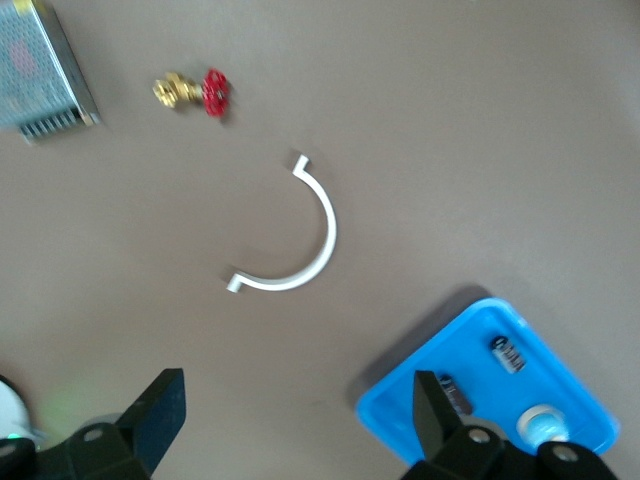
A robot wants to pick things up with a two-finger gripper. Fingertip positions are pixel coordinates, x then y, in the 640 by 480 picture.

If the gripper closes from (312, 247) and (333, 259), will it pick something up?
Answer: Yes

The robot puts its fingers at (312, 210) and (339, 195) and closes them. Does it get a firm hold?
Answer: Yes

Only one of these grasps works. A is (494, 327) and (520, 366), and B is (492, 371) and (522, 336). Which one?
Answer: A

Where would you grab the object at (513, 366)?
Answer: [[492, 358], [515, 342]]

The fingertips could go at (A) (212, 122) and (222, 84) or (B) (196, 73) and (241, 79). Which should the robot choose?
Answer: B

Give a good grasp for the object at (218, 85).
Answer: [[201, 93], [236, 96]]

